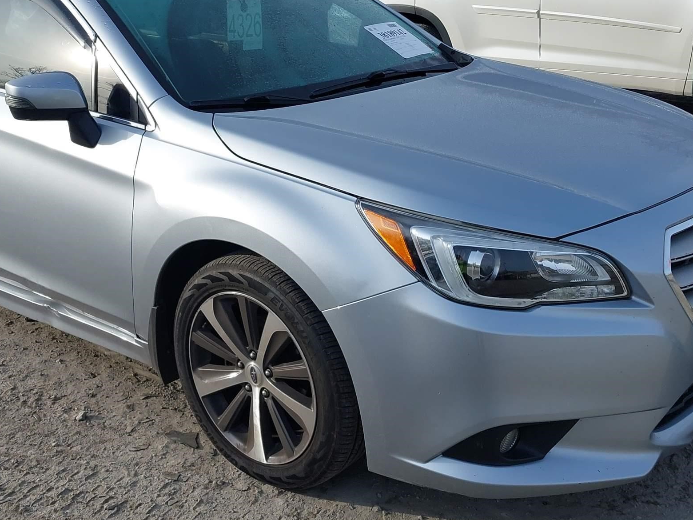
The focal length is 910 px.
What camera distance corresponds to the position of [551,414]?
2.49 metres

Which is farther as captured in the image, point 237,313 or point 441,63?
point 441,63

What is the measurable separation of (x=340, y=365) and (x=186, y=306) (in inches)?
24.8

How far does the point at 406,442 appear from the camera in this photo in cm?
258

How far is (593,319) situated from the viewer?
2.45 meters

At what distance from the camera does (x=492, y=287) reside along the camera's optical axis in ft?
8.07

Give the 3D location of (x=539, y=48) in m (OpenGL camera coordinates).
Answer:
(1.51, 1.66, -7.12)

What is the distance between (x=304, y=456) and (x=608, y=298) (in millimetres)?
1023

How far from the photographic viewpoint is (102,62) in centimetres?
319

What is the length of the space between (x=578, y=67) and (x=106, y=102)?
4744 mm

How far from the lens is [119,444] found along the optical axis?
3.27 metres

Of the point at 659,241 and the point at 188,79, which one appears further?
the point at 188,79

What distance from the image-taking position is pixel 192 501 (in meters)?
2.95

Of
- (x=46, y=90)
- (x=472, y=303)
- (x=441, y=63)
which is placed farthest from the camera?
(x=441, y=63)

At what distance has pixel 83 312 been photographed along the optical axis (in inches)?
132

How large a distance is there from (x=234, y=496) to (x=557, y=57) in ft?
16.8

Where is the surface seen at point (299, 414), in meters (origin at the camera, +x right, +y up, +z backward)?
(-0.14, -0.47, -2.79)

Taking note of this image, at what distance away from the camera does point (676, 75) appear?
6.69 meters

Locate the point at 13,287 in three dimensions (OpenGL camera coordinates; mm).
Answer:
(-1359, -114, -3636)

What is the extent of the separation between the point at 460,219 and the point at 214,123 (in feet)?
3.06

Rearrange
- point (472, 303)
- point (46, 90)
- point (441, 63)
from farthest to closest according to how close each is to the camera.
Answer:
point (441, 63), point (46, 90), point (472, 303)

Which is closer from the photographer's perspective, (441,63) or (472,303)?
(472,303)

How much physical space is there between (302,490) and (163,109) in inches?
52.7
